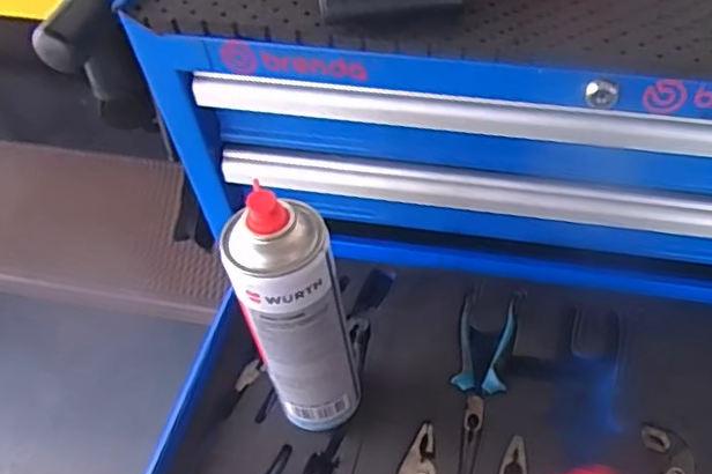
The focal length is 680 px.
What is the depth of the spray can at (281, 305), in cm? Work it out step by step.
Opposite edges: (253, 183), (347, 420)
True span ≈ 17.7 cm
Span in pixels = √((347 - 253)² + (420 - 183)²) = 255 px
Depth = focal length × true span / span in pixels = 680 × 17.7 / 255 = 47.2 cm
